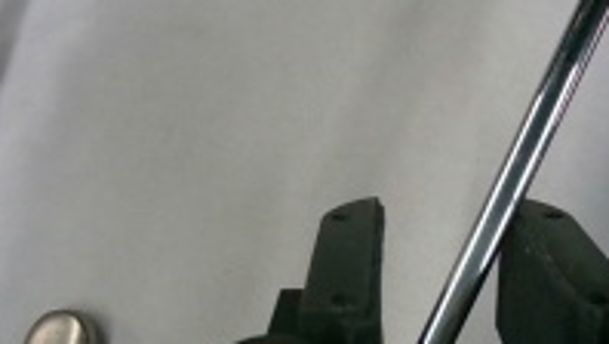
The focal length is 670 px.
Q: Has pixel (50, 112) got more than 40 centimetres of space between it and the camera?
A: no
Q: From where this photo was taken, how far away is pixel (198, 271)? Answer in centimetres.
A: 16.8 centimetres
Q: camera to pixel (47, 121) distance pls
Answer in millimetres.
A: 186 millimetres
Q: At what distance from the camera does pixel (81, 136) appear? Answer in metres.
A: 0.183 metres
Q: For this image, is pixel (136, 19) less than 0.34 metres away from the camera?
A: yes
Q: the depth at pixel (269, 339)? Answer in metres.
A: 0.073 metres
